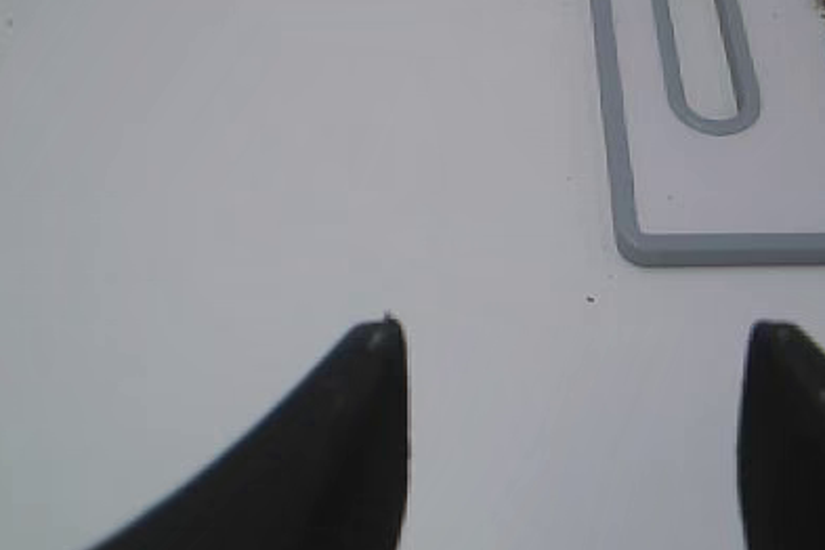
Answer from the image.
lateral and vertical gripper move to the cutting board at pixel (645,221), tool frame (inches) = right 1.2; down 4.0
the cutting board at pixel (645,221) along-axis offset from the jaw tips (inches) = 10.3
